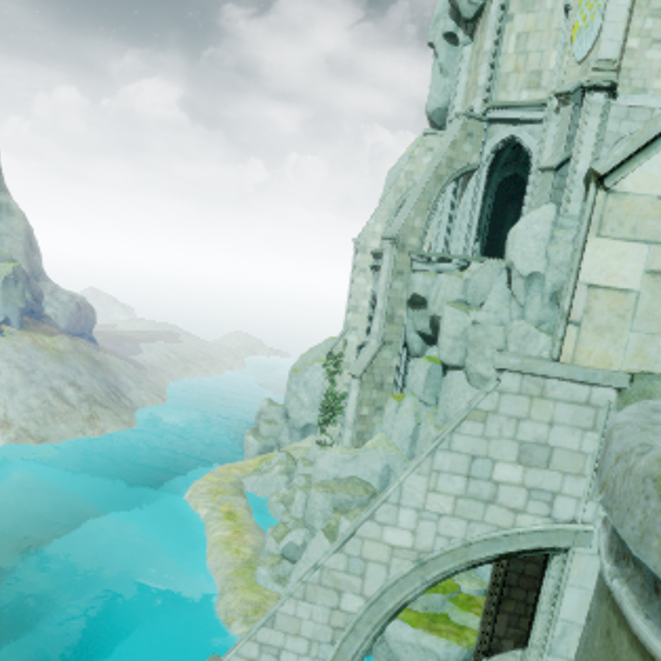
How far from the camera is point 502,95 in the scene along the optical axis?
3411cm

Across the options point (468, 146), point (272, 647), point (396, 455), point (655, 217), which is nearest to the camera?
point (655, 217)

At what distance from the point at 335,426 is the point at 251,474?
644cm

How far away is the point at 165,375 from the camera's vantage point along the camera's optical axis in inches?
3010

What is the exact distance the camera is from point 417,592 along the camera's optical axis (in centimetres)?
915

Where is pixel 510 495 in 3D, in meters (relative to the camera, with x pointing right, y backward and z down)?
(2.41, -8.75, 2.25)

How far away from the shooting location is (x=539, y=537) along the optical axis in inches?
340

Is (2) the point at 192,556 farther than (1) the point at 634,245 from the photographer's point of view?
Yes

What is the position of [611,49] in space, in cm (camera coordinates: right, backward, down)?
(990, -2628, -947)

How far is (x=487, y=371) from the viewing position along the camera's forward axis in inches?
1084

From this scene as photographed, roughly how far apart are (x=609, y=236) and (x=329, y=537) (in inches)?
735

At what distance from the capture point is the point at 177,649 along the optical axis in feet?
74.6

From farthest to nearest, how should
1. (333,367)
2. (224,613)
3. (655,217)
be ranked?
(333,367), (224,613), (655,217)

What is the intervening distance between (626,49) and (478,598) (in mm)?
20391

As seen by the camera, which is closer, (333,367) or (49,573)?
(49,573)

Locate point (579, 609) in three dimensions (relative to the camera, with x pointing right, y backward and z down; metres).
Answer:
(3.37, -8.54, 3.78)

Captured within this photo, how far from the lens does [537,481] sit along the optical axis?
865 cm

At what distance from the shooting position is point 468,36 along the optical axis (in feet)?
124

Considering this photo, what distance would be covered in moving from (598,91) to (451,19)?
47.4 ft

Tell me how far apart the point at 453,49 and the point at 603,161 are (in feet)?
109

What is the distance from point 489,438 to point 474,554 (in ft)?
5.35

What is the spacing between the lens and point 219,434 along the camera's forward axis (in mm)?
59773

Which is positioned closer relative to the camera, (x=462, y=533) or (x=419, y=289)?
(x=462, y=533)
